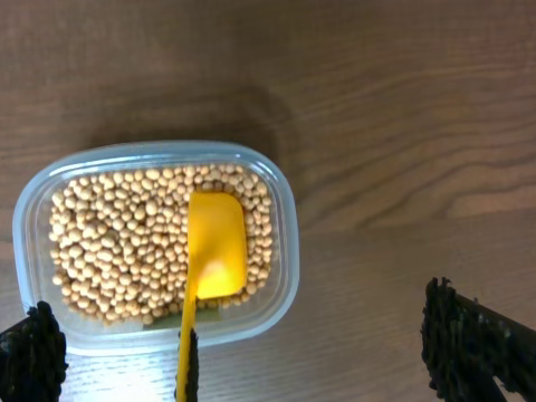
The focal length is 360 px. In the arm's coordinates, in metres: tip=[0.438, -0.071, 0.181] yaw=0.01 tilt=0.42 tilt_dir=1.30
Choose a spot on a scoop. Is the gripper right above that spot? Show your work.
Scoop: at (217, 228)
Going straight down, the gripper lands at: (205, 255)
Offset right in the image ~ 0.006 m
Offset up in the image ~ 0.015 m
Image right, in the arm's axes = (cos(yaw), sin(yaw)) = (cos(0.01), sin(0.01)) = (1.000, 0.010)
Image up, in the arm's axes = (-sin(yaw), cos(yaw)) = (-0.010, 1.000)
Move = offset right * image right + offset up * image up = 0.006 * (1.000, 0.010) + 0.015 * (-0.010, 1.000) = (0.006, 0.015) m
Goal = tip + move = (0.438, -0.071) + (0.006, 0.015) = (0.444, -0.056) m
Length of the move = sqrt(0.006**2 + 0.015**2) = 0.016 m
Lined up (within 0.02 m)? 0.016 < 0.02, so yes
